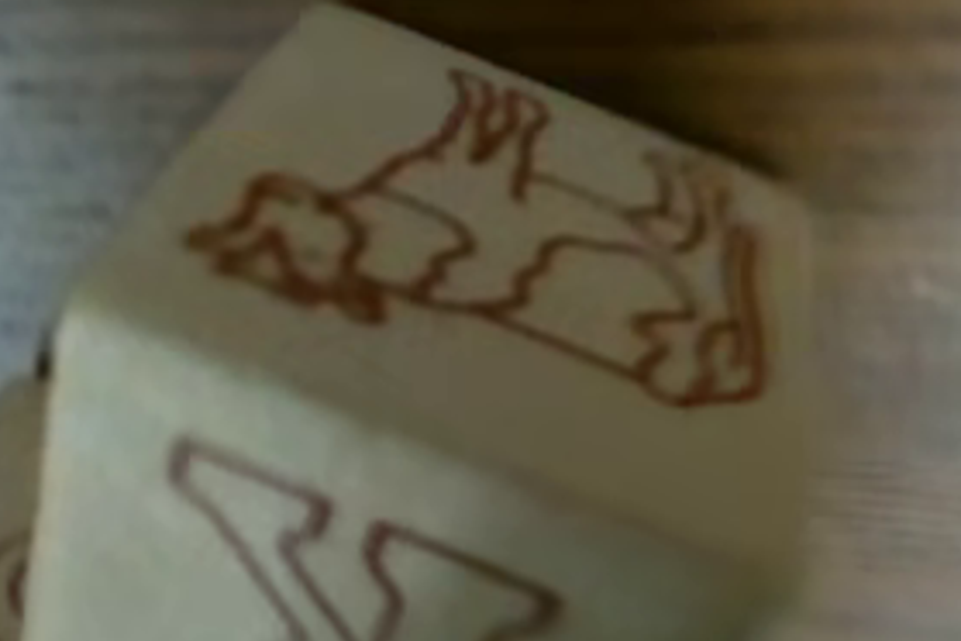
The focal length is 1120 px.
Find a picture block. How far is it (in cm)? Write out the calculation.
Location: (428, 432)
Edges: (73, 301), (779, 587)
Size in the image = sqrt((779 - 73)**2 + (587 - 301)**2) = 762 px
Actual size ~ 3.1 cm
Distance = focal length * actual size / size in the image = 1120 * 3.1 / 762 = 4.6 cm
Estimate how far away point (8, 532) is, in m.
0.075
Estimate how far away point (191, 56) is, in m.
0.070
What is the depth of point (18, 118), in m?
0.077
